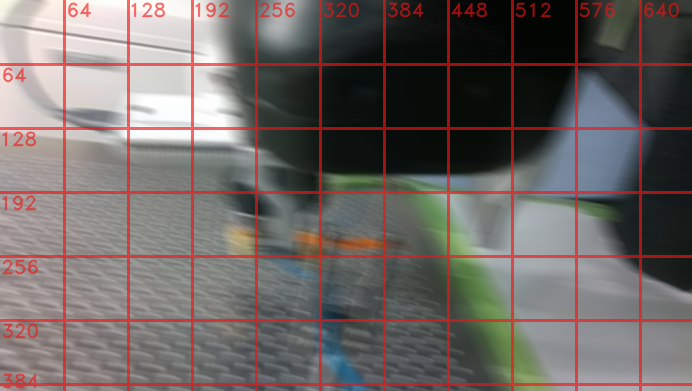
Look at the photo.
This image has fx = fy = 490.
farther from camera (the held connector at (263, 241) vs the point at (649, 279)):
the point at (649, 279)
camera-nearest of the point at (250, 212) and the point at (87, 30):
the point at (250, 212)
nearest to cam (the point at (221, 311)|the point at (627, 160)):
the point at (221, 311)
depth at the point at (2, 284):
14.4 inches
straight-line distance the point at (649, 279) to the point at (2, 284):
26.7 inches
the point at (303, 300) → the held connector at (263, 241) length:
2.5 inches
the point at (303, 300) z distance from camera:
16.3 inches
